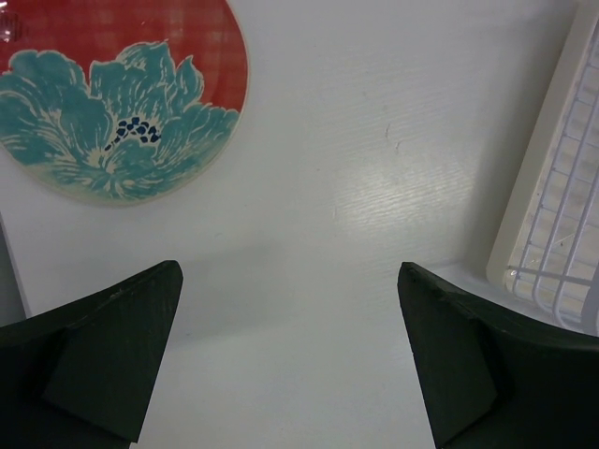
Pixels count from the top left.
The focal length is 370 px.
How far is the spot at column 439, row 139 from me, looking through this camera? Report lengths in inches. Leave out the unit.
13.0
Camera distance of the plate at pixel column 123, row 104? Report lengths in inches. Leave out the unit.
12.1
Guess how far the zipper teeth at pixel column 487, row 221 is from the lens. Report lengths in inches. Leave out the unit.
can't see any zipper teeth
